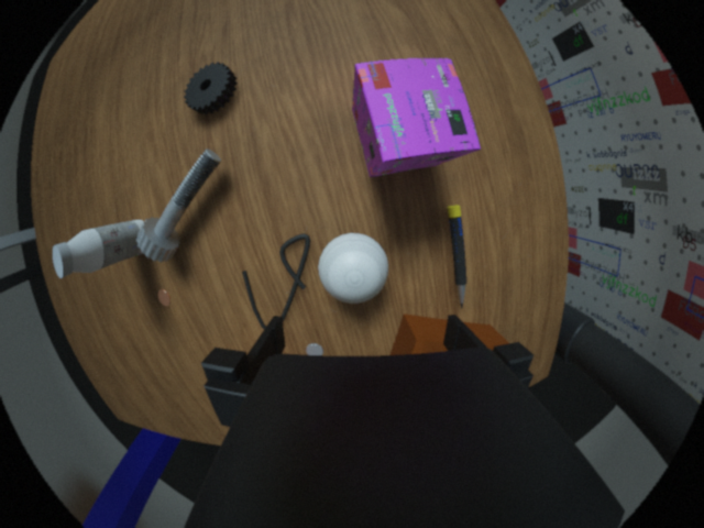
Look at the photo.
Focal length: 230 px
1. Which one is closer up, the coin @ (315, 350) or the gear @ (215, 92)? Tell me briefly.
That would be the gear.
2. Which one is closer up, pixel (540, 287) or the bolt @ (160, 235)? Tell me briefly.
That would be the bolt @ (160, 235).
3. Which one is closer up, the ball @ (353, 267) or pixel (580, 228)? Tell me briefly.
That would be the ball @ (353, 267).
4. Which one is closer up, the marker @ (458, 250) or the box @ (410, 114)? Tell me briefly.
That would be the box.
